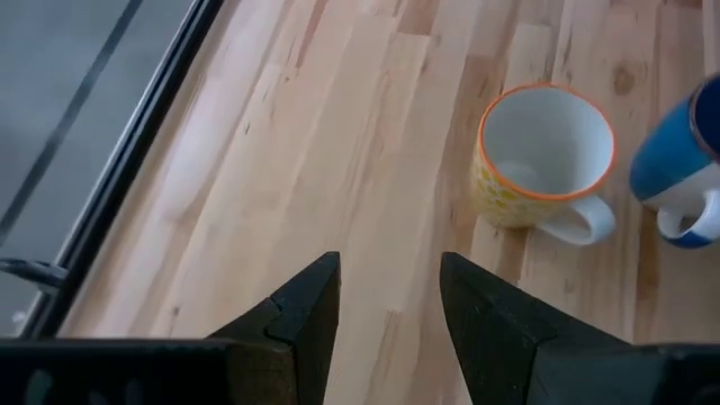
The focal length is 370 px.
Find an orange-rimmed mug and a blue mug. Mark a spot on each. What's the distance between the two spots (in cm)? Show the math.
Orange-rimmed mug: pixel (543, 156), depth ≈ 30.3 cm
Blue mug: pixel (676, 168), depth ≈ 24.9 cm
Offset across the image ≈ 6.7 cm
Depth offset = 30.3 - 24.9 = 5.4 cm
Straight-line distance = √(offset across the image² + depth offset²) = √(6.7² + 5.4²) = 8.6 cm
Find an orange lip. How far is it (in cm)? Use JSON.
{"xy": [551, 197], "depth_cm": 22.2}
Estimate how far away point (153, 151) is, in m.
0.407
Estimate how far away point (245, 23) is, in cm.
45.0
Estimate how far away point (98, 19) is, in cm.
175.2
